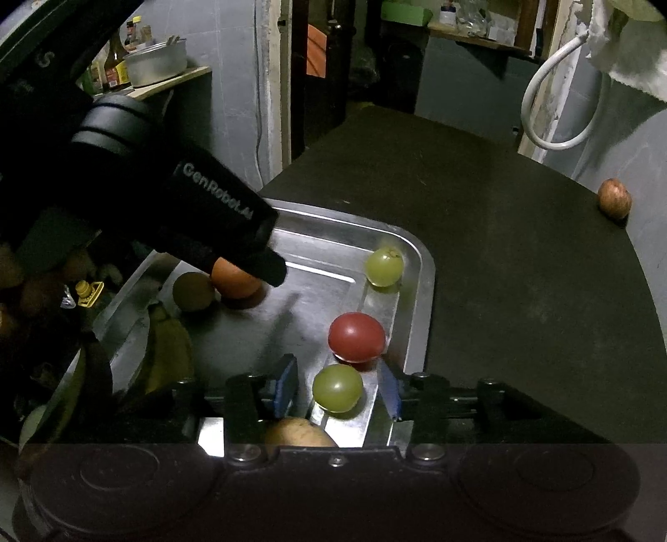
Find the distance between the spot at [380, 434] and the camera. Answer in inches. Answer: About 5.9 inches from the camera.
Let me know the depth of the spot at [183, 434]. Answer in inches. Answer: Estimated at 2.4 inches.
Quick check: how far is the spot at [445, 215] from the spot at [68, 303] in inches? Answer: Close to 34.5 inches.
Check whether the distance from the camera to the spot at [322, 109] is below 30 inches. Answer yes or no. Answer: No.
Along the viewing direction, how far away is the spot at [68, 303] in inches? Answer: It's 23.4 inches away.
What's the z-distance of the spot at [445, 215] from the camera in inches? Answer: Close to 11.2 inches.
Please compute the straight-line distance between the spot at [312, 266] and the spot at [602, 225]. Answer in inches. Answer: Estimated: 16.3 inches.
